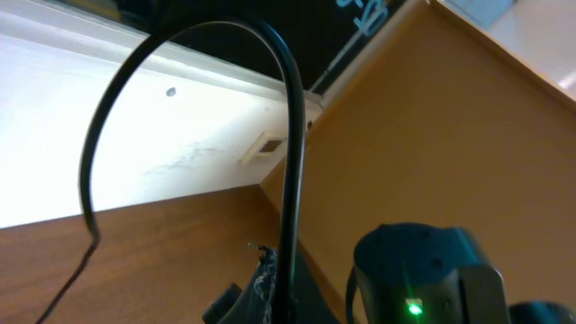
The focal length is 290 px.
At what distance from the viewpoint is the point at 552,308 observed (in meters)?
0.181

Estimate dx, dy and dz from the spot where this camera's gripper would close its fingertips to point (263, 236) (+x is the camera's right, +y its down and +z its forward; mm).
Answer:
(-78, 196, 817)

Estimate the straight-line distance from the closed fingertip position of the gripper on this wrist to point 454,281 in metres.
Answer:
0.097

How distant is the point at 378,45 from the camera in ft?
2.810

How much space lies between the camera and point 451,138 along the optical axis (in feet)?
2.476

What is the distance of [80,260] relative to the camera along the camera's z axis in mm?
528

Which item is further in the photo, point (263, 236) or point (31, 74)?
point (263, 236)

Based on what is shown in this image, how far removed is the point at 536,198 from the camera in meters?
0.663

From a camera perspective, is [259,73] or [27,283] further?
[259,73]

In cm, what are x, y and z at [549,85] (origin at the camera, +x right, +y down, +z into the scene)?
(57.1, -16.7, 63.2)

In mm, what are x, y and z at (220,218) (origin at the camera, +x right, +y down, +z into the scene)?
(-196, 161, 846)

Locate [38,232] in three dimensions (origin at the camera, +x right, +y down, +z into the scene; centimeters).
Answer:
(-44.6, 12.5, 51.5)

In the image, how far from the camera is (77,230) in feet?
1.839

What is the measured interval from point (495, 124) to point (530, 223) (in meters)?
0.243

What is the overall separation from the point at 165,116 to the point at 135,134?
0.060 meters

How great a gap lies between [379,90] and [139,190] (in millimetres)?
690

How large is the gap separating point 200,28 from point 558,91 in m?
0.749

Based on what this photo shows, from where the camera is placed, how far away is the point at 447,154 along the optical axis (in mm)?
759

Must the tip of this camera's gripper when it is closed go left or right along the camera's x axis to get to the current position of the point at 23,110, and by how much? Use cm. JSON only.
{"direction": "left", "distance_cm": 32.9}

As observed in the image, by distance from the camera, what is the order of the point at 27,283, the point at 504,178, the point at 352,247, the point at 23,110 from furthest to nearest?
the point at 352,247
the point at 504,178
the point at 27,283
the point at 23,110

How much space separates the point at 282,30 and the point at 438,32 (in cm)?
43.6

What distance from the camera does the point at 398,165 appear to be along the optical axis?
32.64 inches

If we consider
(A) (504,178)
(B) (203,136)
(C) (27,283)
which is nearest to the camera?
(C) (27,283)

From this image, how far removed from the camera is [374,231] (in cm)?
18.1

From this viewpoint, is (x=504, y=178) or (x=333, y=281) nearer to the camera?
(x=504, y=178)

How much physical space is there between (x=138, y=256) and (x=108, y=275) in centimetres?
7.0

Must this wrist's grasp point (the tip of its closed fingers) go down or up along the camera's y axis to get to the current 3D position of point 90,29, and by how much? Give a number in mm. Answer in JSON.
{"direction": "up", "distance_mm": 200}
